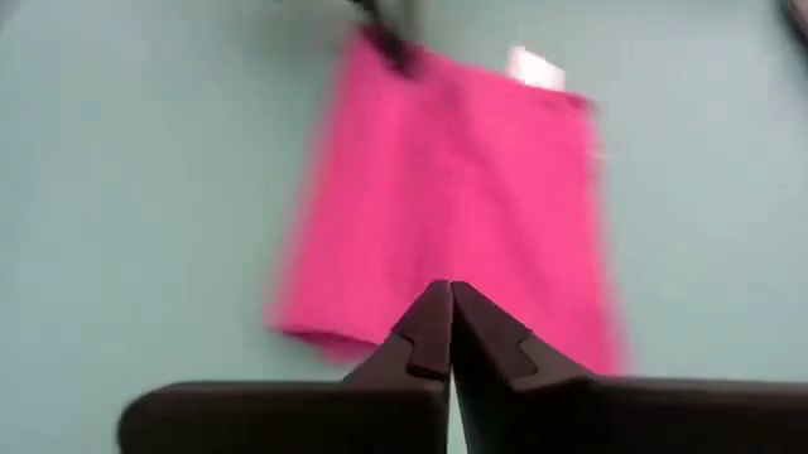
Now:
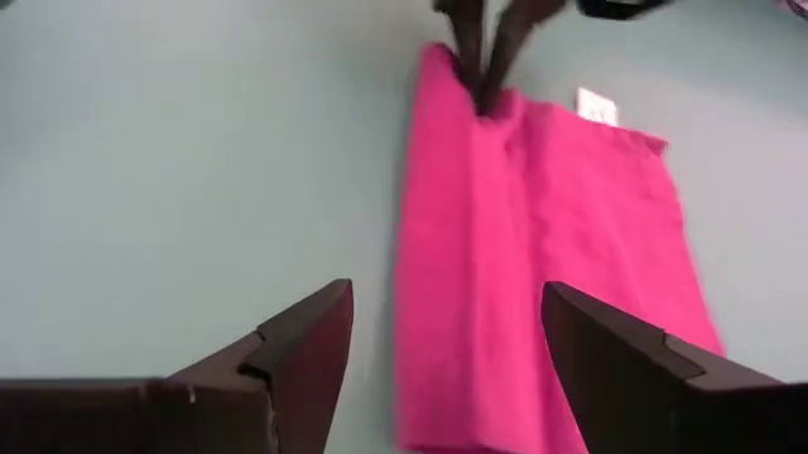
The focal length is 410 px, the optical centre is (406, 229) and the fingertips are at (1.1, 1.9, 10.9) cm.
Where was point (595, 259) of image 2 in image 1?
[493, 204]
